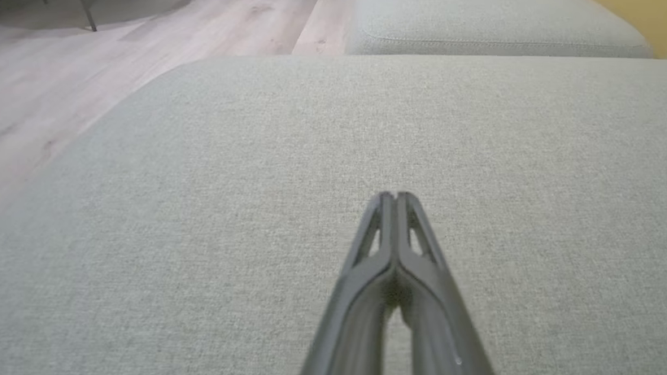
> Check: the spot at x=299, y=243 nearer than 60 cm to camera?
yes
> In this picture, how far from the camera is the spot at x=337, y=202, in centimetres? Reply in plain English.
The camera sees the spot at x=337, y=202 at a depth of 26.7 cm.
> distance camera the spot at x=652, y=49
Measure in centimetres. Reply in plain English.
Along the camera's viewing axis, the spot at x=652, y=49 is 66.3 cm out.
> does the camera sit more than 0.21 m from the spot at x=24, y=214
yes
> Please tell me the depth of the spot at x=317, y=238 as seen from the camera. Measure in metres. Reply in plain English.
The spot at x=317, y=238 is at a depth of 0.247 m.
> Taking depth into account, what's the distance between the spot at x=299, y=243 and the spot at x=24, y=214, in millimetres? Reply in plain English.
The Euclidean distance from the spot at x=299, y=243 to the spot at x=24, y=214 measures 204 mm.
